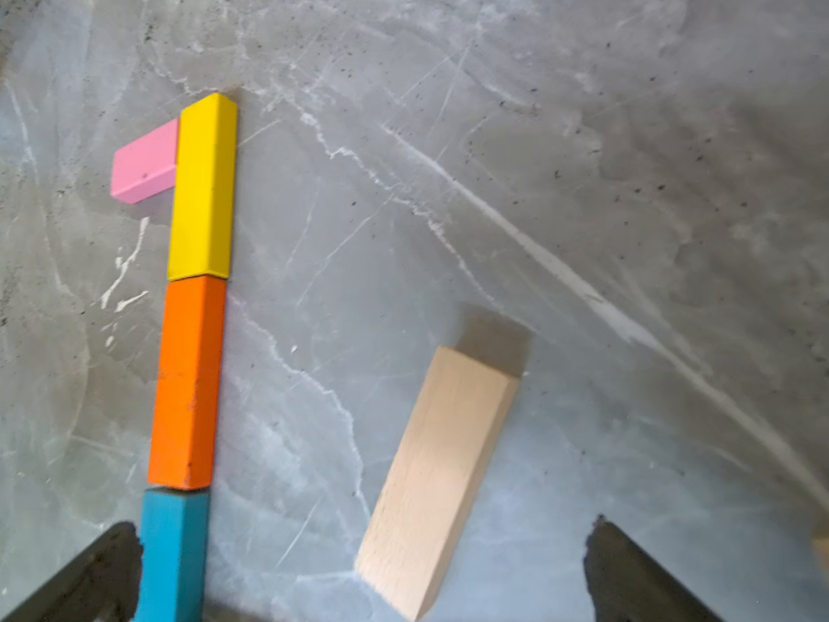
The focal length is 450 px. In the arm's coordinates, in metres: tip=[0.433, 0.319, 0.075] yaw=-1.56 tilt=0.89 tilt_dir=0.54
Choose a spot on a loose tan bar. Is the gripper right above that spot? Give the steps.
Loose tan bar: pixel (435, 486)
Where the gripper would land: (445, 511)
Error right in the picture ≈ -0.003 m
Error up in the picture ≈ 0.006 m
Picture right, in the arm's axes = (cos(yaw), sin(yaw)) = (cos(-1.56), sin(-1.56)) = (0.011, -1.000)
Picture up, in the arm's axes = (-sin(yaw), cos(yaw)) = (1.000, 0.011)
Move = error right × picture right + error up × picture up = -0.003 × (0.011, -1.000) + 0.006 × (1.000, 0.011) = (0.006, 0.003) m
Goal = tip + move = (0.433, 0.319) + (0.006, 0.003) = (0.439, 0.322) m
Distance to move = √(0.006² + 0.003²) = 0.007 m
Lined up (within 0.02 m)? 0.007 < 0.02, so yes
